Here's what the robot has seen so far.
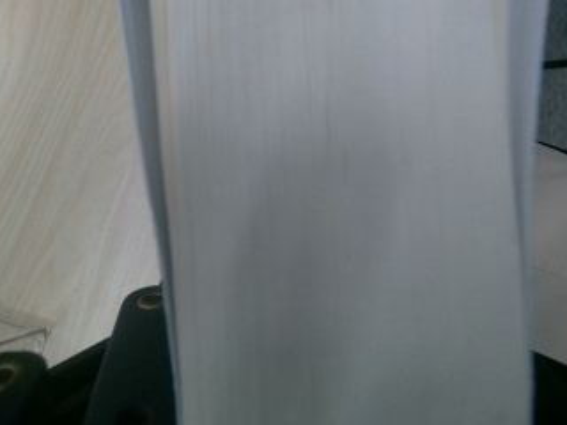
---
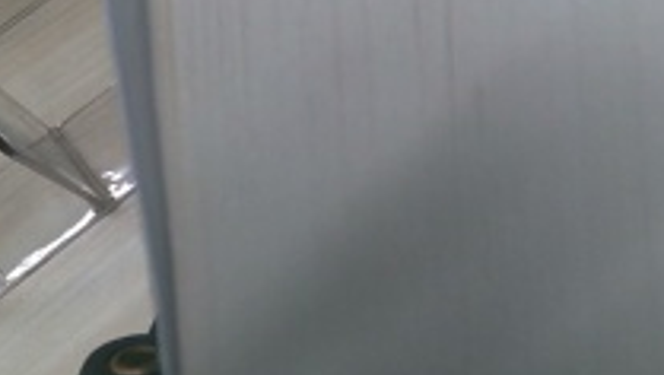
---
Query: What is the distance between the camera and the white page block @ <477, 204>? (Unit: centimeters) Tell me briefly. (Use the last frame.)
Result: Close to 5.8 cm.
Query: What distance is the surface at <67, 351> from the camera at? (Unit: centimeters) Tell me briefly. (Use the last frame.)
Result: 29.8 cm or so.
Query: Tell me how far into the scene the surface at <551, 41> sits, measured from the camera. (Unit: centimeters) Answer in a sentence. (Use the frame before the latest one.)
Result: That's 119.3 cm.
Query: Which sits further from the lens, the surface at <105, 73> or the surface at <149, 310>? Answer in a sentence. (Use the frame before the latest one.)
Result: The surface at <105, 73> is the more distant one.
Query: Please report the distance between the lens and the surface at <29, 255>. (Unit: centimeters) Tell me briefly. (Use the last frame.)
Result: Around 30.3 cm.
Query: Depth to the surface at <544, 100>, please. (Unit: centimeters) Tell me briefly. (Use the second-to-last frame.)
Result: Close to 116.2 cm.
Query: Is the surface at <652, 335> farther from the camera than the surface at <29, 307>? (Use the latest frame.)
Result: no
